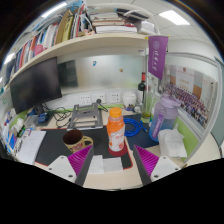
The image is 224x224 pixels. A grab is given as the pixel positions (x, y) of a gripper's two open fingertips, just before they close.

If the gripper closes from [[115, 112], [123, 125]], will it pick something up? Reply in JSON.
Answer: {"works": true}

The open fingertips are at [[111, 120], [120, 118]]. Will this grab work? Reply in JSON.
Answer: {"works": false, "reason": "too_narrow"}

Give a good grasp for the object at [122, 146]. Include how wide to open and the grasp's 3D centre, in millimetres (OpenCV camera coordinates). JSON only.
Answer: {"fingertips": [[105, 121], [125, 117]], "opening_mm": 65, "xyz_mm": [10, 25, 277]}

